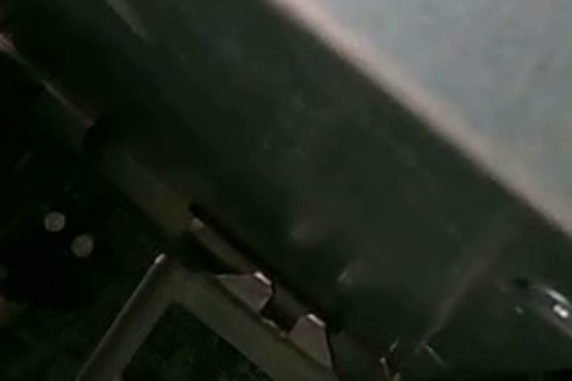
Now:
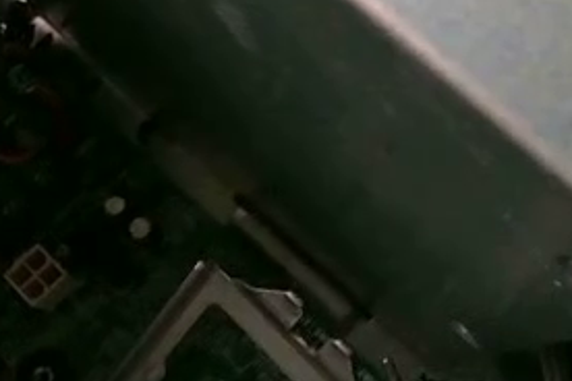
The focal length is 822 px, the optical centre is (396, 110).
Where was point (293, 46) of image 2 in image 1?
[183, 29]
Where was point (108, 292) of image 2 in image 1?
[53, 316]
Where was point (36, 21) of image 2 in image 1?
out of view
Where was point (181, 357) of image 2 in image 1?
out of view
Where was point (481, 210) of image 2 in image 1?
[421, 222]
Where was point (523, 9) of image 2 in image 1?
out of view
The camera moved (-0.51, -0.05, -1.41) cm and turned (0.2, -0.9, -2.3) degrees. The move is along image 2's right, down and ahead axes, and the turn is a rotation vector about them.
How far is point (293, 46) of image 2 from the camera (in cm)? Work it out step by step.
Match in image 1: (183, 29)
Lens distortion: small
With the camera's turn undone = (183, 29) rotated by (-0.2, 0.9, 2.3) degrees = (200, 24)
Parallax in x = 200 - 293 = -93 px
Pixels from centre = 200 - 396 = -196 px
Depth = (focal length * move right - pixels from centre * move ahead) / parallax = (822 * (-0.51) - (-196) * (-1.41)) / (-93) = (-419.22 - 276.36) / (-93) = -695.58 / (-93) = 7.5 cm
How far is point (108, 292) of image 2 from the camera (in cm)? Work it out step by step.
Match in image 1: (53, 316)
Lens distortion: small
With the camera's turn undone = (53, 316) rotated by (-0.2, 0.9, 2.3) degrees = (60, 304)
Parallax in x = 60 - 108 = -48 px
Pixels from centre = 60 - 396 = -336 px
Depth = (focal length * move right - pixels from centre * move ahead) / parallax = (822 * (-0.51) - (-336) * (-1.41)) / (-48) = (-419.22 - 473.76) / (-48) = -892.98 / (-48) = 18.6 cm
